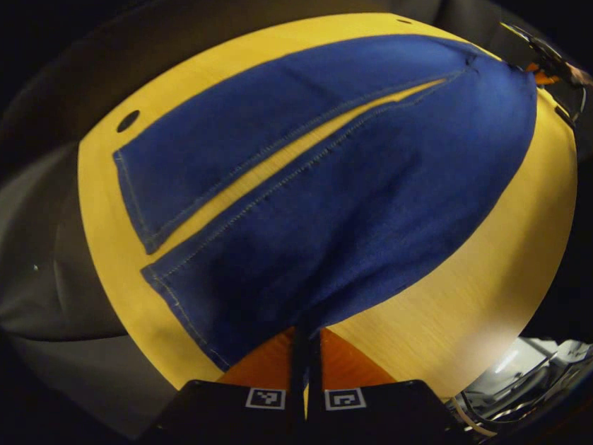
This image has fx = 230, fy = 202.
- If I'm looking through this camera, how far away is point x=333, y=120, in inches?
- I'd estimate 7.4 inches.
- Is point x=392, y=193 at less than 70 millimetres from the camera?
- No.
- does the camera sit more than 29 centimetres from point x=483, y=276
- No.
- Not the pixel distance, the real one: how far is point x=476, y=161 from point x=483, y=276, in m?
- Roughly 0.127 metres in a straight line.
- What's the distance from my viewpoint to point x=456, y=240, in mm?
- Depth: 148 millimetres.
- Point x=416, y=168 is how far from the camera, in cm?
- About 16.6 centimetres.
